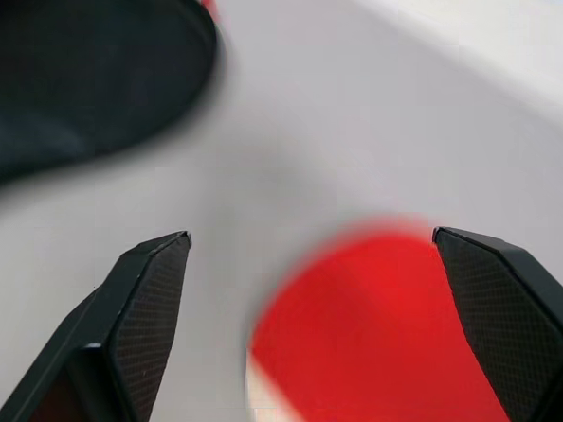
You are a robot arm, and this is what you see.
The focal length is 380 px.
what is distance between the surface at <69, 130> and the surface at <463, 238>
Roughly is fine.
22 centimetres
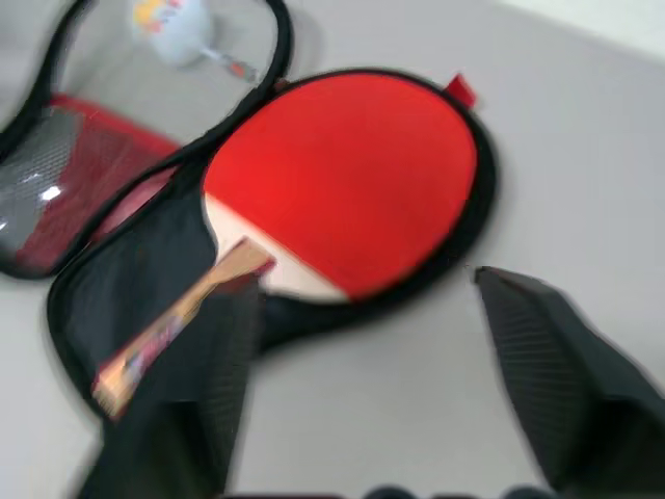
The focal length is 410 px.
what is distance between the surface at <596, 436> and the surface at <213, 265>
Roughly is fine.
19 centimetres
